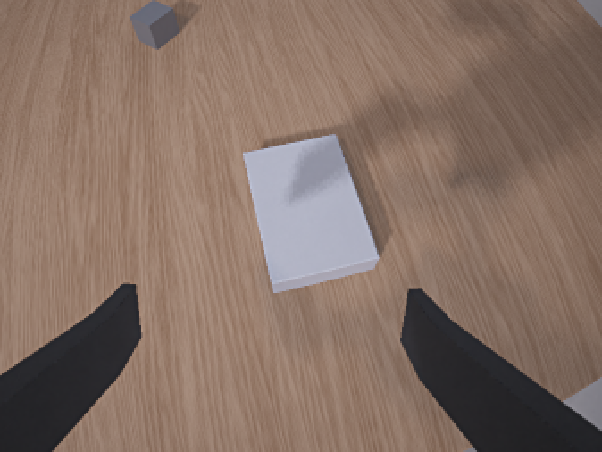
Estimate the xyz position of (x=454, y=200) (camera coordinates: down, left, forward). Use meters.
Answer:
(-0.014, -0.101, 0.258)

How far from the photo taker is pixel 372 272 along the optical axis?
0.783 ft

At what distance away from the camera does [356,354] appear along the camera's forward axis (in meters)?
0.219

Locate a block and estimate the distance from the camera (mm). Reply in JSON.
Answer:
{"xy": [154, 24], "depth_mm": 294}

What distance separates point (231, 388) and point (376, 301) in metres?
0.094

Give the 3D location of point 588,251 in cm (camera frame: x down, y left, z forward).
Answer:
(2.4, -20.3, 24.2)

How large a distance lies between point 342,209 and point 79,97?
23.8cm

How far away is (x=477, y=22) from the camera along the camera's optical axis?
0.336 metres

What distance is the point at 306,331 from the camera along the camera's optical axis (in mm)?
225

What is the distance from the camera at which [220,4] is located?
34.2cm

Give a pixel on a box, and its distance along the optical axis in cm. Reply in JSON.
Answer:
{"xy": [308, 213], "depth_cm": 23.1}

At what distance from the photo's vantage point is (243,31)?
0.325 metres

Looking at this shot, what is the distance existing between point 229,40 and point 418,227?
220 millimetres

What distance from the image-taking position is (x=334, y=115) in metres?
0.286

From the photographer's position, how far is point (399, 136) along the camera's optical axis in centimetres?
27.8
